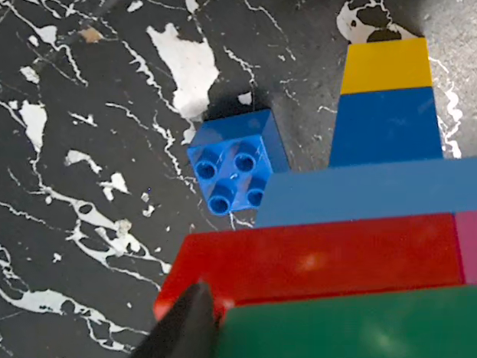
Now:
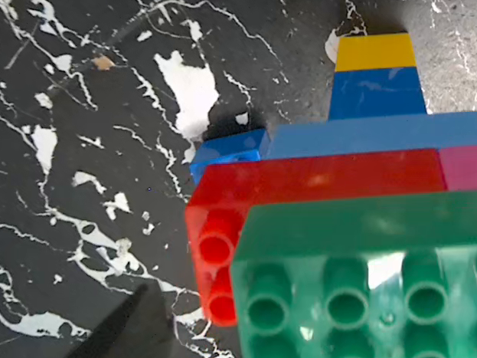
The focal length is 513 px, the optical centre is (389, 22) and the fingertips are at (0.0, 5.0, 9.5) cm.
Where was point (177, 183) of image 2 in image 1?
[177, 165]
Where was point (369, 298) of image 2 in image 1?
out of view
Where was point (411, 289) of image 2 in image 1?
out of view
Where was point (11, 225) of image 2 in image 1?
[5, 203]
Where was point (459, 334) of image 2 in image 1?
out of view
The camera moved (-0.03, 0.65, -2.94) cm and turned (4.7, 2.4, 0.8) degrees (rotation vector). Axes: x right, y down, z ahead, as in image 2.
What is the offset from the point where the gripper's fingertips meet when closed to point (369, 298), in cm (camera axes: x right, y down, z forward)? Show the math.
In image 1: out of view, so can't triangulate
Depth by eye: about 10.2 cm
Right of the camera: about -0.4 cm
Down from the camera: about 5.1 cm
From the fingertips = (right, down, depth) - fingertips = (-0.4, 5.1, 10.2) - (0.0, 5.0, 9.5) = (-0.4, 0.1, 0.7) cm
Between the fingers? maybe
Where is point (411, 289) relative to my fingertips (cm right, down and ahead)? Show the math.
In image 1: out of view, so can't triangulate
Depth by eye: about 10.0 cm
Right of the camera: about 0.4 cm
Down from the camera: about 4.9 cm
From the fingertips = (right, down, depth) - fingertips = (0.4, 4.9, 10.0) - (0.0, 5.0, 9.5) = (0.4, -0.1, 0.5) cm
Between the fingers? maybe
